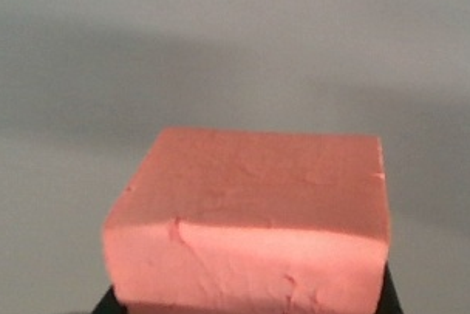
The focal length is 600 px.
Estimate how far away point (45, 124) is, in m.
0.322
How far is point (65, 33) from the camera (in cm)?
30.8
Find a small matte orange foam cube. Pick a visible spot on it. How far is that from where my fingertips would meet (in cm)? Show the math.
Where the fingertips would meet: pixel (257, 307), depth ≈ 16.4 cm
Small matte orange foam cube: pixel (248, 237), depth ≈ 12.4 cm
Forward = object depth - fingertip depth = 12.4 - 16.4 = -4.0 cm
Right of the fingertips ≈ 0.1 cm
Down from the fingertips ≈ -3.0 cm
Straight-line distance = √(forward² + right² + down²) = √((-4.0)² + 0.1² + (-3.0)²) = 5.0 cm
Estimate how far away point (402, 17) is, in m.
0.294
